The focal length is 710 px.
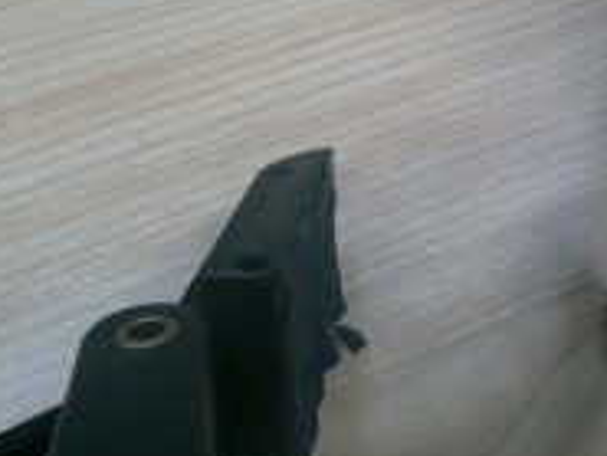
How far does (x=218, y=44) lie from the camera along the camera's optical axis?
5.33 inches

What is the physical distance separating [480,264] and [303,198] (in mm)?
39

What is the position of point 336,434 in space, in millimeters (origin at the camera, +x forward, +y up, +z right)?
(102, -29, 5)

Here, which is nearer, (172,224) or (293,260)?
(293,260)

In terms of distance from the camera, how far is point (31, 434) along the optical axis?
69 millimetres

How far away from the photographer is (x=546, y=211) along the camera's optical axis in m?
0.11

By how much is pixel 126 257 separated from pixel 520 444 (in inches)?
2.60

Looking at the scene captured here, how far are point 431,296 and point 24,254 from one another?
0.06 m

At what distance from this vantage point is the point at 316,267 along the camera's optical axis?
0.09 m

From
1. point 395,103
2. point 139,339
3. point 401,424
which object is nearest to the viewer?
point 139,339

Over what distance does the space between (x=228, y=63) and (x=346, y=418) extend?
0.222 feet

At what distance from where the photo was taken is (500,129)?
121mm

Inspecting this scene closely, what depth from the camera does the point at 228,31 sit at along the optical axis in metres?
0.14

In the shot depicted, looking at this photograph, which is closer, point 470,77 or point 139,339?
point 139,339

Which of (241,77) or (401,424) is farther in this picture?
(241,77)

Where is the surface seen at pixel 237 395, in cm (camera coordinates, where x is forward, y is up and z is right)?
(7.4, -1.7, -0.6)

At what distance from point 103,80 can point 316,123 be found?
0.04m

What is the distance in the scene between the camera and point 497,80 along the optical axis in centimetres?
12.6

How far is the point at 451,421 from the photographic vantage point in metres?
0.10

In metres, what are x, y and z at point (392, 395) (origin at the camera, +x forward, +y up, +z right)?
(0.103, -0.024, 0.013)

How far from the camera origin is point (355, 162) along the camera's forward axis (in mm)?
121

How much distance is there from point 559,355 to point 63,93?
0.316 feet

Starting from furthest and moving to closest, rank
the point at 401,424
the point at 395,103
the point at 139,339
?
the point at 395,103 > the point at 401,424 > the point at 139,339
